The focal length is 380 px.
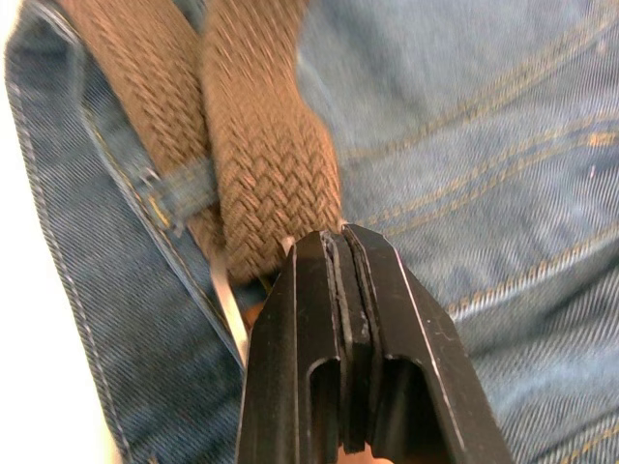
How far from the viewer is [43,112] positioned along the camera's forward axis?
0.152 meters

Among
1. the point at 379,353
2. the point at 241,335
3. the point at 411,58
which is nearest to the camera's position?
the point at 379,353

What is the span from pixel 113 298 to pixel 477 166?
0.407 ft

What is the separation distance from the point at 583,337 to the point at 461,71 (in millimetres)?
115

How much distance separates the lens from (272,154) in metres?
0.098

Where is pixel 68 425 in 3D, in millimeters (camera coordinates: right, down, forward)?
(-62, 50, 100)

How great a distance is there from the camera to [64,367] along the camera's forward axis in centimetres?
10.6

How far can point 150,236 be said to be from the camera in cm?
12.2

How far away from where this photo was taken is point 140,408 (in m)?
0.101

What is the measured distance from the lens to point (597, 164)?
0.129 m

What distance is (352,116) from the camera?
0.147m

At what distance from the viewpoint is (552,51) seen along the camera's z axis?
173 millimetres

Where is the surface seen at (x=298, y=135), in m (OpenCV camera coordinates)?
(-0.002, -0.025, 0.101)

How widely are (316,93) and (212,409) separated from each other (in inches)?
4.63

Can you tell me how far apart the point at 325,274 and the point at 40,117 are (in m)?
0.146

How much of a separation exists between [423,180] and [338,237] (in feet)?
0.190

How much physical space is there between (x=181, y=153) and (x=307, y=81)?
0.069m

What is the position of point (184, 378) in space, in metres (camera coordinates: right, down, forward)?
(-0.033, 0.040, 0.103)

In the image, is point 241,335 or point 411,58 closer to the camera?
point 241,335

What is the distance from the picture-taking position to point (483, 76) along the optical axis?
163 millimetres

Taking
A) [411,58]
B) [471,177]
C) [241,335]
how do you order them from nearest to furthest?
[241,335], [471,177], [411,58]

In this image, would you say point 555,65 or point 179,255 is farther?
point 555,65

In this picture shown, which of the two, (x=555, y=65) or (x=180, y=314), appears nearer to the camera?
(x=180, y=314)
